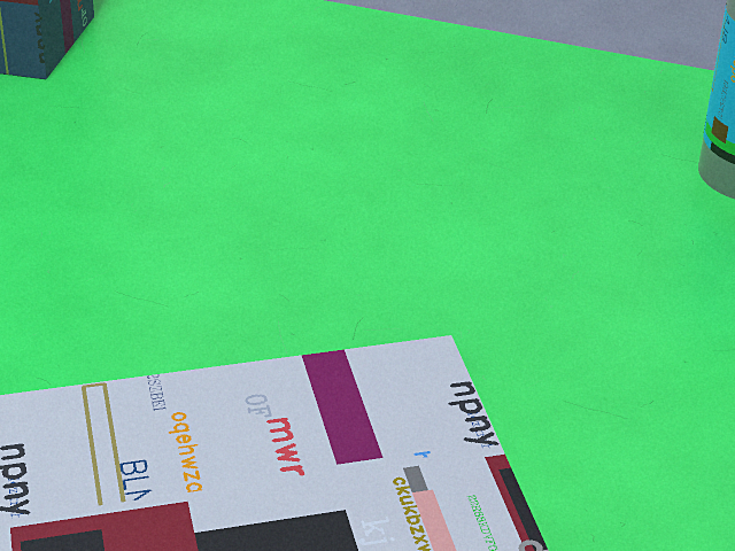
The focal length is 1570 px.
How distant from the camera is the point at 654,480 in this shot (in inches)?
19.00

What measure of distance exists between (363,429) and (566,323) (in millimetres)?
109

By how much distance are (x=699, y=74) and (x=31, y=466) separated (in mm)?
369

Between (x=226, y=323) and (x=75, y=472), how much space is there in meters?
0.106

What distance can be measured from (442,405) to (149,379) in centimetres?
9.0

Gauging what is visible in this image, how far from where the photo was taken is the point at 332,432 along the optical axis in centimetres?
46.5

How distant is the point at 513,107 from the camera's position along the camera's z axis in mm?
663

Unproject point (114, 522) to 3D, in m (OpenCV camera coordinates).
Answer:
(-0.070, 0.068, 0.433)

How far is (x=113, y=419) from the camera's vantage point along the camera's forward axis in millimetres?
468

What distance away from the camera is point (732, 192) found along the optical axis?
23.97 inches

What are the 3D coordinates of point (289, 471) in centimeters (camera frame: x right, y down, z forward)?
(-2.2, 5.6, 45.1)

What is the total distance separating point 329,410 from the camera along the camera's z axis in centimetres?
47.3

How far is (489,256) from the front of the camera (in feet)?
1.888

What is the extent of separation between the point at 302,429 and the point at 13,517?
8.8 centimetres

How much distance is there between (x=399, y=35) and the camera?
0.713 meters

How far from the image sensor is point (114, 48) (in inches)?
27.44

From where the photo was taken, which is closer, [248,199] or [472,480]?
[472,480]

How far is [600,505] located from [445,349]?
0.069 meters

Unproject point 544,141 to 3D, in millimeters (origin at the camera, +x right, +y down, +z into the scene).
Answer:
(72, -54, 641)
